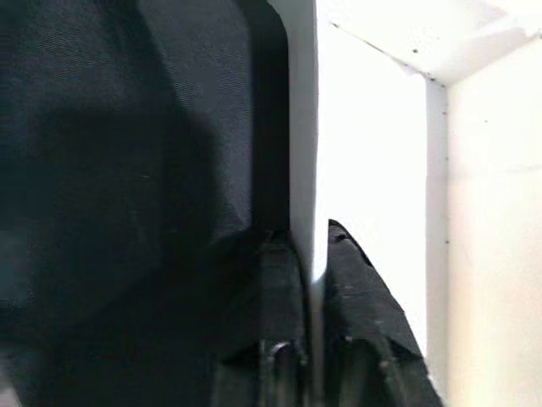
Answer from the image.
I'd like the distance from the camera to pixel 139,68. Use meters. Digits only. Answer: 0.095
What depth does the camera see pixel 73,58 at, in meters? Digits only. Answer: 0.089
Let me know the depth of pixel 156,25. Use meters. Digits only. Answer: 0.098
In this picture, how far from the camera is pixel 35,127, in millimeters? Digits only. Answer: 85
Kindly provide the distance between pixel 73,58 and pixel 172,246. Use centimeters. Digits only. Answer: 5.6
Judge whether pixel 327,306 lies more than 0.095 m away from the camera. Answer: No.
